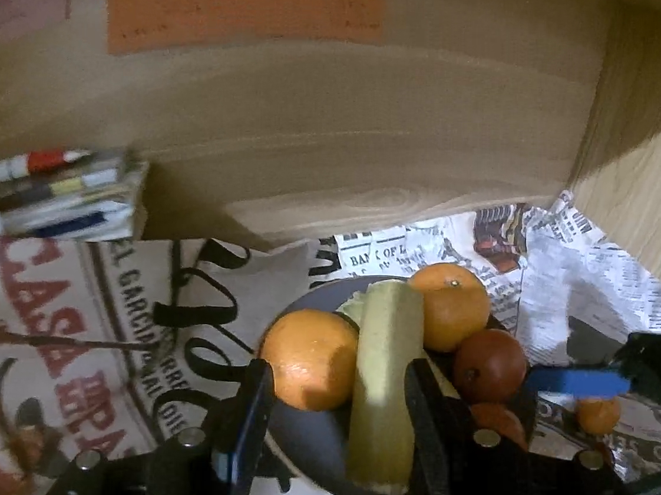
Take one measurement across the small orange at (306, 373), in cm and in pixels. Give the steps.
True size ≈ 5.9 cm
Edges: (303, 409), (312, 309)
Size in the image = √((312 − 303)² + (409 − 309)²) = 100 px
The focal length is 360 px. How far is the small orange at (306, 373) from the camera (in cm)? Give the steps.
Distance from the camera = focal length × true size / size in the image = 360 × 5.9 / 100 = 21.2 cm
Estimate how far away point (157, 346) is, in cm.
20.2
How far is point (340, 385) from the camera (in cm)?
19.5
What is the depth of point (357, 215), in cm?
34.5
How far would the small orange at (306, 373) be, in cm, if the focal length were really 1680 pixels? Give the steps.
Distance from the camera = focal length × true size / size in the image = 1680 × 5.9 / 100 = 99.1 cm
